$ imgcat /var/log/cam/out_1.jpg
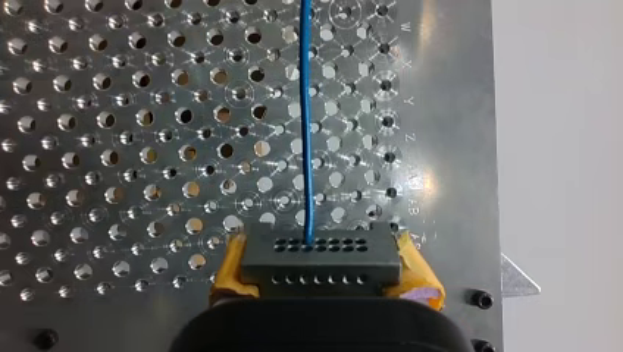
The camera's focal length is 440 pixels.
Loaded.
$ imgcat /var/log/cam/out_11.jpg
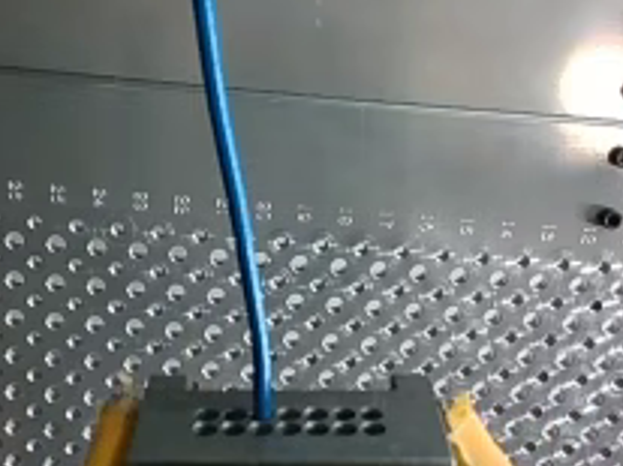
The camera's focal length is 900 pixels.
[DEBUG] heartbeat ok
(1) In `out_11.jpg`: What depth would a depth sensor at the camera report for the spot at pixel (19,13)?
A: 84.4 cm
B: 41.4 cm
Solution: B
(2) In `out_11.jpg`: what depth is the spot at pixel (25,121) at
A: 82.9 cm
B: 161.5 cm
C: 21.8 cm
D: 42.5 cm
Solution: D
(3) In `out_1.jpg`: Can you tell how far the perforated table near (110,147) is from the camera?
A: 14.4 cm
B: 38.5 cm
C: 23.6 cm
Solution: C
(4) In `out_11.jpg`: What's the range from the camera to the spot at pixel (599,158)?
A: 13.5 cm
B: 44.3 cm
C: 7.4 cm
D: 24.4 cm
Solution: B
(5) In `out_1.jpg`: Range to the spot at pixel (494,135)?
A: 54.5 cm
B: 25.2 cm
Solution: B
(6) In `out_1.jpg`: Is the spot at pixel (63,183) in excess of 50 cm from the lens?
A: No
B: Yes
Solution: A
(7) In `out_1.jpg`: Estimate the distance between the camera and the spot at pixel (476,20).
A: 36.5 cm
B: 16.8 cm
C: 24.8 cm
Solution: C
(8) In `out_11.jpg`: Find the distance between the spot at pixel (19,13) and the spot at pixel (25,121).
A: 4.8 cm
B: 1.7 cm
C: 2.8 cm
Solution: A
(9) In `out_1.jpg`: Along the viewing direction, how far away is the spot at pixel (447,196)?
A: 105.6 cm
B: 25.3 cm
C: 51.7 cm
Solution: B
